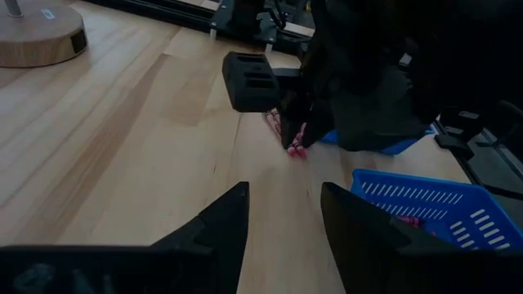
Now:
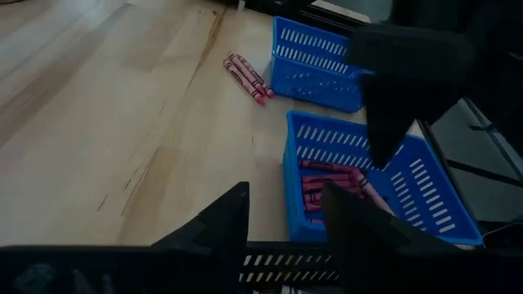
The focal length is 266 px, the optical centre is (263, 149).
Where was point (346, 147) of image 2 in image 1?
[406, 199]
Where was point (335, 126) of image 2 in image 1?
[396, 181]
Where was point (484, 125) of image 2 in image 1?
[490, 141]
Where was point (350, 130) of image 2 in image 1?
[411, 183]
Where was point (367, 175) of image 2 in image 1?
[424, 224]
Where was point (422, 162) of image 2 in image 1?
[486, 213]
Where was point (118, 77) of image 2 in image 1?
[168, 133]
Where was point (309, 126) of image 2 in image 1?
[371, 182]
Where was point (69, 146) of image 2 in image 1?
[133, 215]
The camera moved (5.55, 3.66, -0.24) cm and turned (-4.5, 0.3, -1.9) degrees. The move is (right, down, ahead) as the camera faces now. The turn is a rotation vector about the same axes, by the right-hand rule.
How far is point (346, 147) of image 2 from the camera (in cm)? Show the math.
In image 1: (406, 199)
Lens distortion: small
Without the rotation = (406, 199) rotated by (4.5, -0.3, 1.9) degrees = (401, 182)
Disparity in x = 401 - 346 = 55 px
Pixels from centre = 401 - 263 = 138 px
Depth = (focal length * move right - pixels from centre * move ahead) / disparity = (266 * 5.55 - 138 * (-0.24)) / 55 = (1476.3 - (-33.12)) / 55 = 1509.42 / 55 = 27.4 cm
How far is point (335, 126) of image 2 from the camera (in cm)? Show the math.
In image 1: (396, 181)
Lens distortion: small
Without the rotation = (396, 181) rotated by (4.5, -0.3, 1.9) degrees = (393, 164)
Disparity in x = 393 - 335 = 58 px
Pixels from centre = 393 - 263 = 130 px
Depth = (focal length * move right - pixels from centre * move ahead) / disparity = (266 * 5.55 - 130 * (-0.24)) / 58 = (1476.3 - (-31.2)) / 58 = 1507.5 / 58 = 26.0 cm
